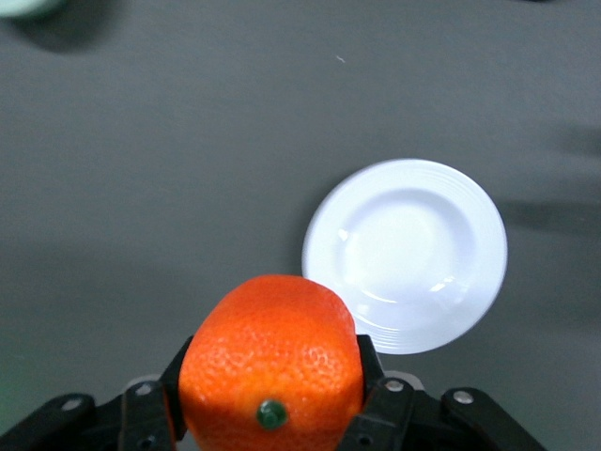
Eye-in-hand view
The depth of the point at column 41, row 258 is 0.422 m.
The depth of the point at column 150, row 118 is 0.394 m.
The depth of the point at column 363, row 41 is 0.384 m.
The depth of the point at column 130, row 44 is 0.377 m.
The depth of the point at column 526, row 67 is 0.393 m.
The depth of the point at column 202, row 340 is 0.125 m.
